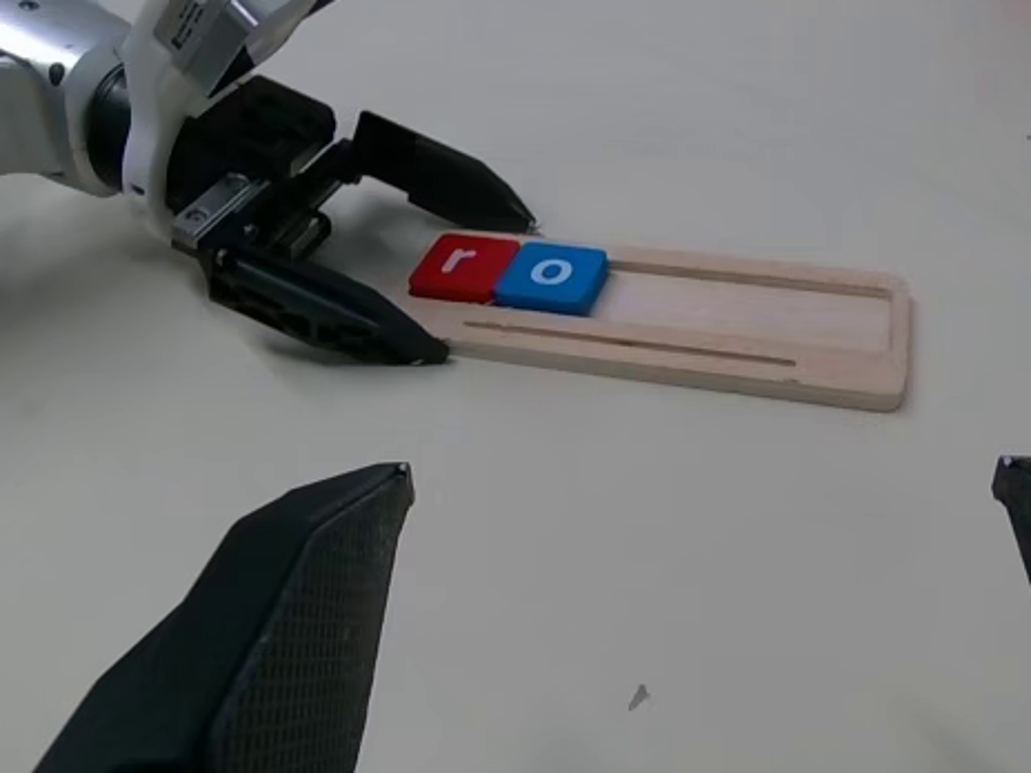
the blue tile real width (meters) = 0.03
